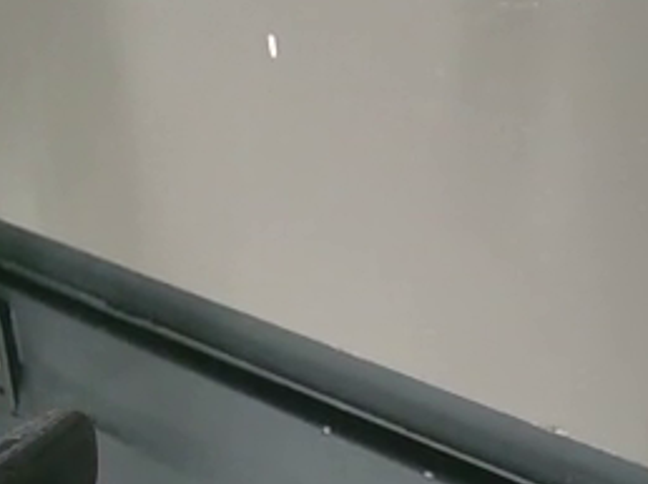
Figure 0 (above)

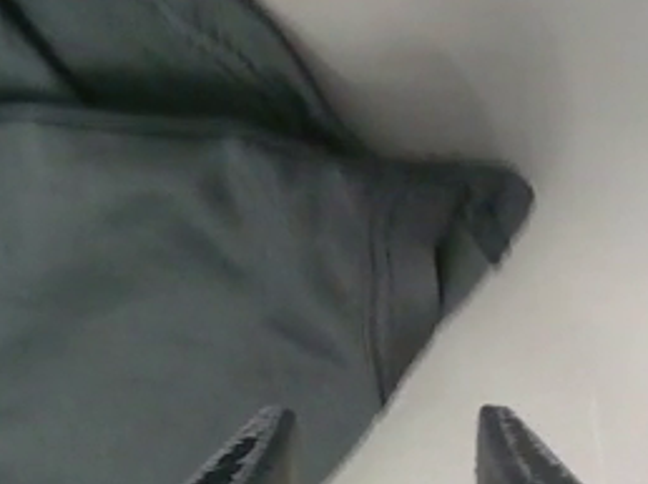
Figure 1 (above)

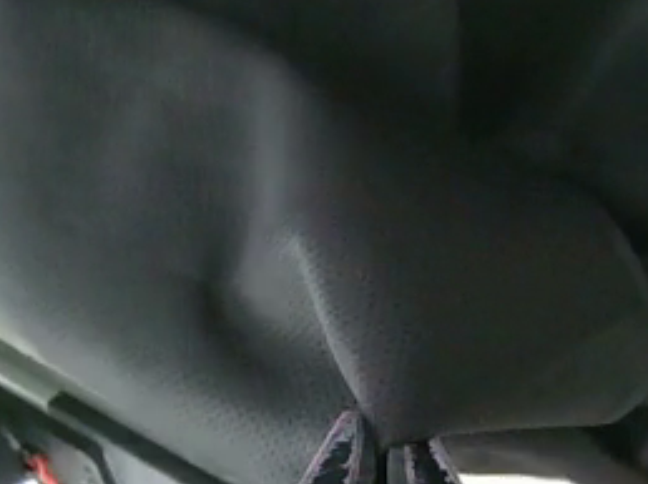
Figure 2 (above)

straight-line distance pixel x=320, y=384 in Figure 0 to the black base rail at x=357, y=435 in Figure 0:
29 millimetres
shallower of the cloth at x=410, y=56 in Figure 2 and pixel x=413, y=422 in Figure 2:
pixel x=413, y=422 in Figure 2
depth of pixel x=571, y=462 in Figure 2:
226 millimetres
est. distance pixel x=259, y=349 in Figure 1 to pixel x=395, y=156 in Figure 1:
53 millimetres
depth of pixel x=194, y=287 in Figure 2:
193 millimetres
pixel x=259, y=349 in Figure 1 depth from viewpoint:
210 millimetres
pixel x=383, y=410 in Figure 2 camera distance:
145 millimetres
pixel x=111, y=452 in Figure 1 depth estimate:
238 millimetres
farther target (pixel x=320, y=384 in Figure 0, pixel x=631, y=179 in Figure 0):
pixel x=320, y=384 in Figure 0
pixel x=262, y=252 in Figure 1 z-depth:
197 millimetres
